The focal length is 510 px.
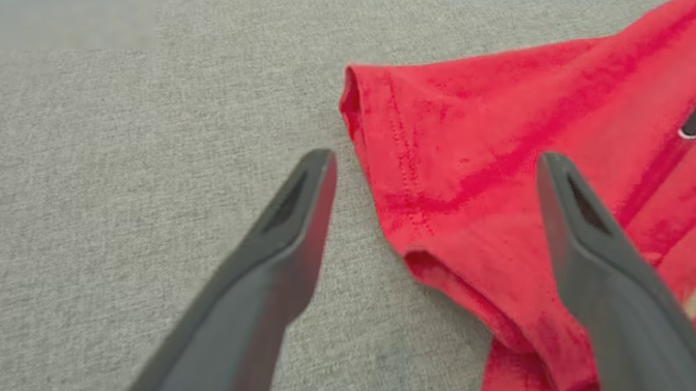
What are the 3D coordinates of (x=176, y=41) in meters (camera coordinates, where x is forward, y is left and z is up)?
(0.282, 0.093, 0.085)

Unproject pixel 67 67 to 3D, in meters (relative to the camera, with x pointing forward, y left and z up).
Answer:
(0.276, 0.145, 0.067)

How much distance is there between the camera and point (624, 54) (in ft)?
0.690

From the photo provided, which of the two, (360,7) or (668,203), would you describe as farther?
(360,7)

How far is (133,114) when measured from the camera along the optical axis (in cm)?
24.5

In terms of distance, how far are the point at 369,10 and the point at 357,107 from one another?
10.7 centimetres

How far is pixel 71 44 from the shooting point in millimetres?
293

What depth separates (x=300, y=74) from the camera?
0.252 metres

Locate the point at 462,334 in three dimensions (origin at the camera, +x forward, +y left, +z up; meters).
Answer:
(0.166, -0.037, -0.045)

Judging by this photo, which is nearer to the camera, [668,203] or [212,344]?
[212,344]

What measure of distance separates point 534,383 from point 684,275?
2.25 inches

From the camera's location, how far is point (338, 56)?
10.14 inches

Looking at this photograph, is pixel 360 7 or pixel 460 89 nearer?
pixel 460 89

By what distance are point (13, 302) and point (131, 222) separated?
0.044m

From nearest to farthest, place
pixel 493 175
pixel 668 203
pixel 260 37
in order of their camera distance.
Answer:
pixel 668 203, pixel 493 175, pixel 260 37

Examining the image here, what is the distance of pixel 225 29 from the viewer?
0.287m

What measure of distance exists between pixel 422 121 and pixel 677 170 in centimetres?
9.9

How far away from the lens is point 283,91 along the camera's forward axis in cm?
24.5

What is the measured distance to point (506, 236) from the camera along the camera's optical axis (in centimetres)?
16.8

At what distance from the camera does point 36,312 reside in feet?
0.621

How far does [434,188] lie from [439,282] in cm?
3.8

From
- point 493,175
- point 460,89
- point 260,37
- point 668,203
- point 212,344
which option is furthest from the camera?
point 260,37

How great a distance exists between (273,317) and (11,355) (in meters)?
0.147
